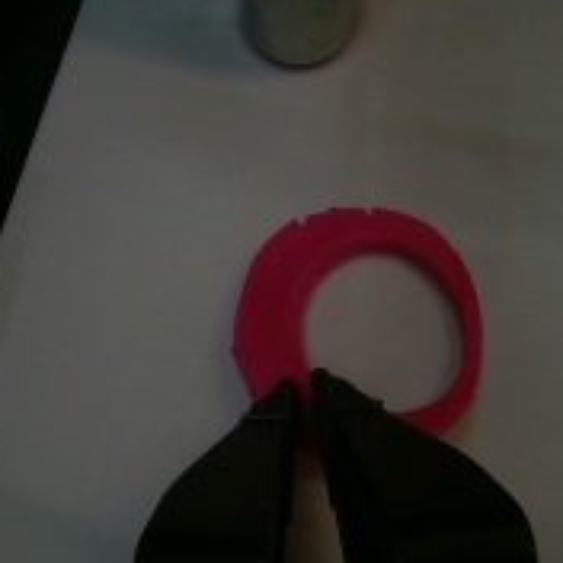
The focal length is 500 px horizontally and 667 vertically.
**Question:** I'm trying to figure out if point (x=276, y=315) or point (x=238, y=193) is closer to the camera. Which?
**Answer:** point (x=276, y=315)

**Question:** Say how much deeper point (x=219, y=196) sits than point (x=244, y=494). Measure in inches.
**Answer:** roughly 3.9 inches

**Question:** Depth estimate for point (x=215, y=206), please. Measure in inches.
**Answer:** roughly 7.1 inches

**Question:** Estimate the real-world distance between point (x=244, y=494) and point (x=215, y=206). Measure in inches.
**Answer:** roughly 4.3 inches

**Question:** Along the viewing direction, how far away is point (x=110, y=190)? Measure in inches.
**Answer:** roughly 7.2 inches

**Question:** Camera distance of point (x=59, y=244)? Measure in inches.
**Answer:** roughly 6.9 inches

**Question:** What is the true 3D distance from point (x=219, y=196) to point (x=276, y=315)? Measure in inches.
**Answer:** roughly 1.8 inches

